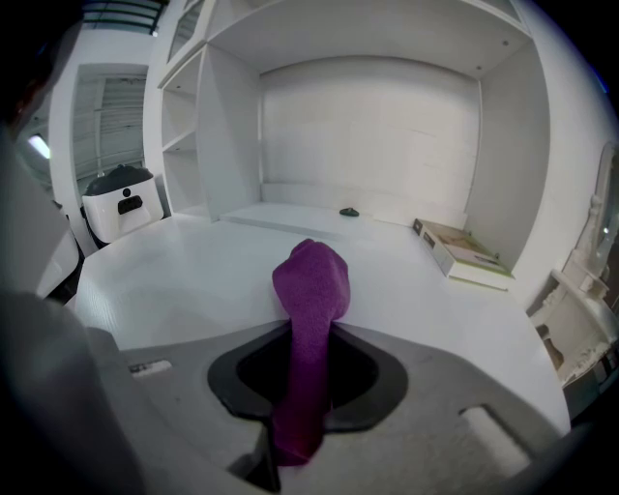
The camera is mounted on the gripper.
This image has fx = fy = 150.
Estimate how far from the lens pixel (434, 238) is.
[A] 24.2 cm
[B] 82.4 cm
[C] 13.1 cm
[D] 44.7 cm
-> [A] 24.2 cm
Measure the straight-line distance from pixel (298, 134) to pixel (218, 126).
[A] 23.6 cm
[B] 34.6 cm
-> [A] 23.6 cm
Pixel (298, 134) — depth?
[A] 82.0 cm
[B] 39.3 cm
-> [B] 39.3 cm
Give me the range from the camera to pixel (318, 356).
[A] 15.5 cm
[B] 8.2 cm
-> [B] 8.2 cm
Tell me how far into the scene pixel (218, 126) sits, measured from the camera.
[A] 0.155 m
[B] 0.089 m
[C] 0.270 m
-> [C] 0.270 m
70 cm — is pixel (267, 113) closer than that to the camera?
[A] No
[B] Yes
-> [B] Yes
